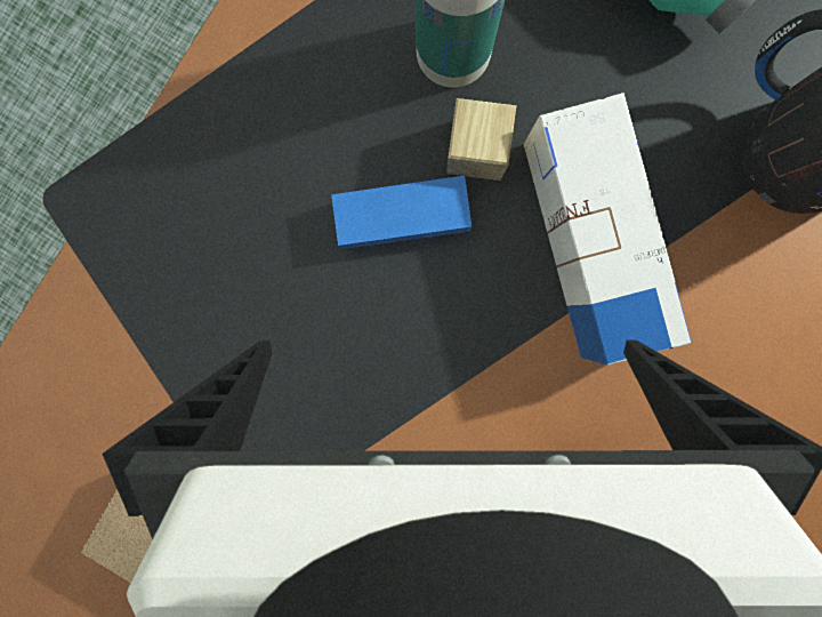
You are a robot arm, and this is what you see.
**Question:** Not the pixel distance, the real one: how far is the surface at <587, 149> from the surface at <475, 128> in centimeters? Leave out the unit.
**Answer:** 7

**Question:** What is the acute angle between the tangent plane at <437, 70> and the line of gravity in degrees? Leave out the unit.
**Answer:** 0

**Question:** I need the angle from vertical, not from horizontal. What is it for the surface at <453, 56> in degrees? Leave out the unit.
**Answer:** 0

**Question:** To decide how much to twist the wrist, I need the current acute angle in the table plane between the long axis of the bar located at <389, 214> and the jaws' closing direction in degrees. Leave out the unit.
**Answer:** 8

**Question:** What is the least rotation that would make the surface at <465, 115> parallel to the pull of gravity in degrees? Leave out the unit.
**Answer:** 90

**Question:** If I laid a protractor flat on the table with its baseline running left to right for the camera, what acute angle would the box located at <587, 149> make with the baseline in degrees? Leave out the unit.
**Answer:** 75

